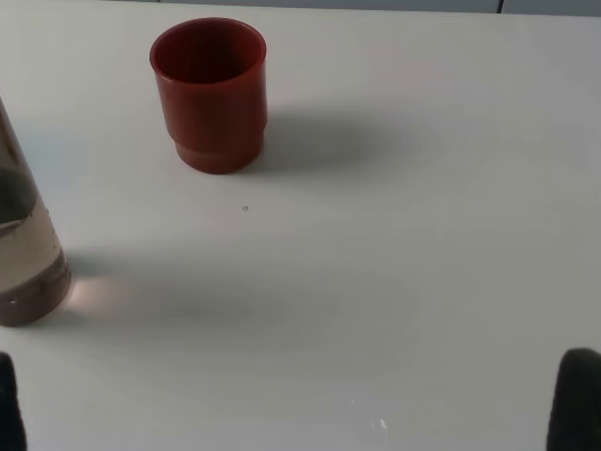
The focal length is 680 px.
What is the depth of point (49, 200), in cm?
50.8
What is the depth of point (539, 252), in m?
0.458
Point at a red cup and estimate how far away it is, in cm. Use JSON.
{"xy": [208, 60], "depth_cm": 51.9}
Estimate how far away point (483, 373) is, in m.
0.401
